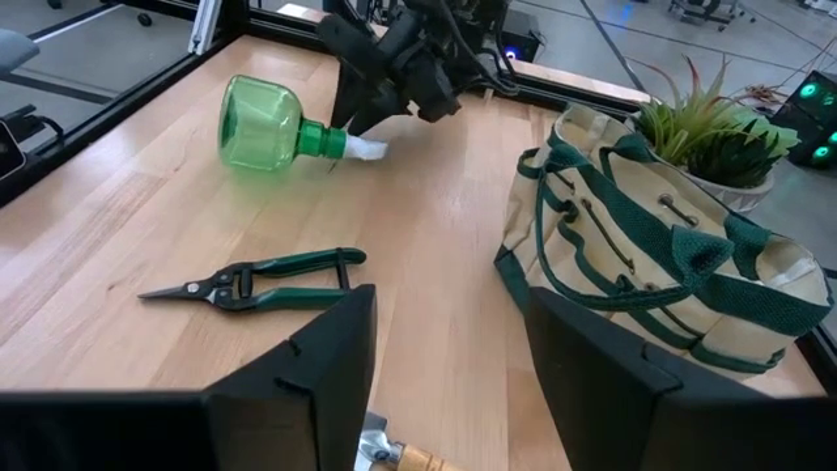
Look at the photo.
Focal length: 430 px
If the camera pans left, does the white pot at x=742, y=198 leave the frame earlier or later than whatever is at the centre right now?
earlier
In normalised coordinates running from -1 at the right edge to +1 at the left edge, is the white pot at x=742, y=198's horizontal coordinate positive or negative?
negative
